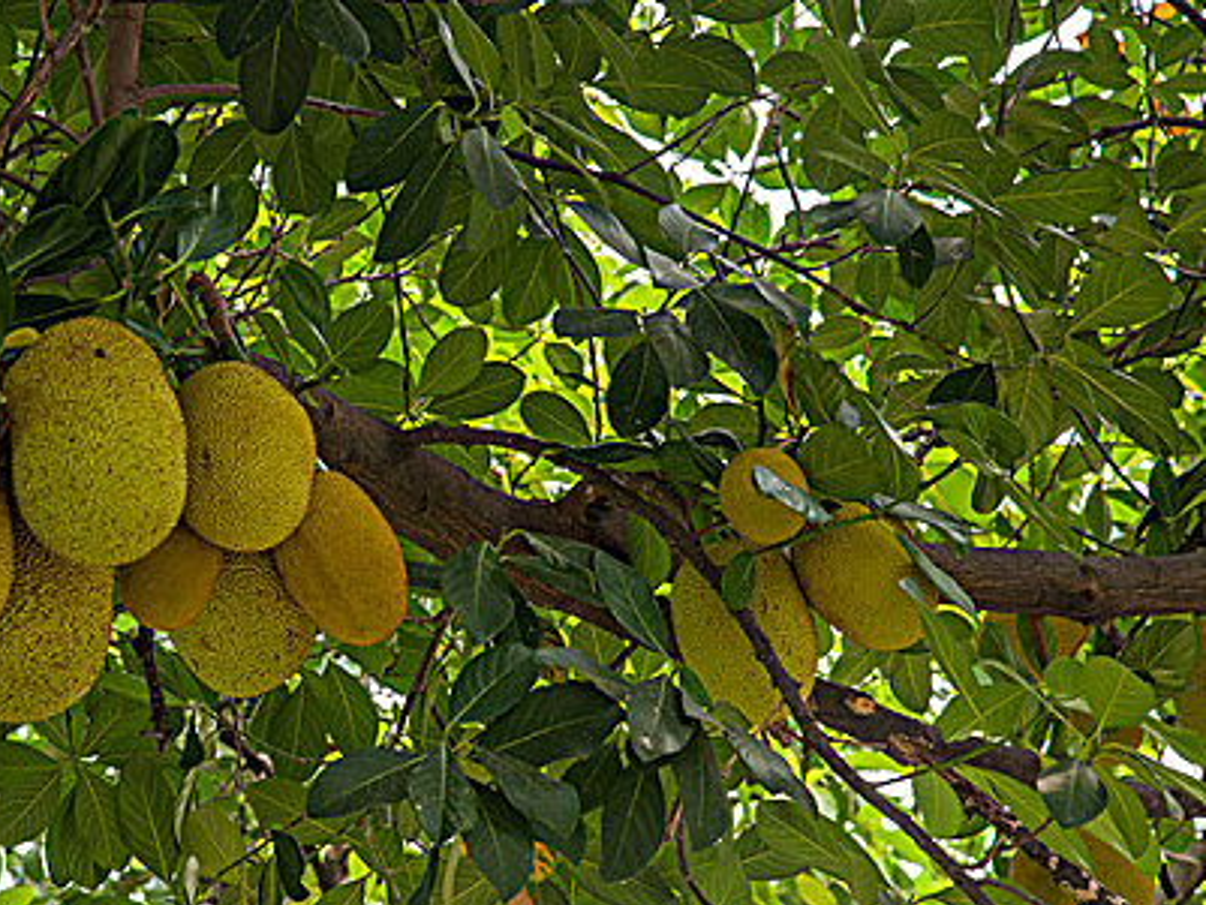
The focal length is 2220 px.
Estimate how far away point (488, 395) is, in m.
3.79
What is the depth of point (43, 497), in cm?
267.4
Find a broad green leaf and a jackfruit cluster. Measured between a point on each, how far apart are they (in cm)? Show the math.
Broad green leaf: at (630, 822), depth ≈ 292.2 cm
Jackfruit cluster: at (106, 530), depth ≈ 269.7 cm
Gap across the image ≈ 76.1 cm
Depth gap = 292.2 - 269.7 = 22.5 cm
Straight-line distance = √(gap across the image² + depth gap²) = √(76.1² + 22.5²) = 79.4 cm
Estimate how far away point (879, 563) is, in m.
3.26
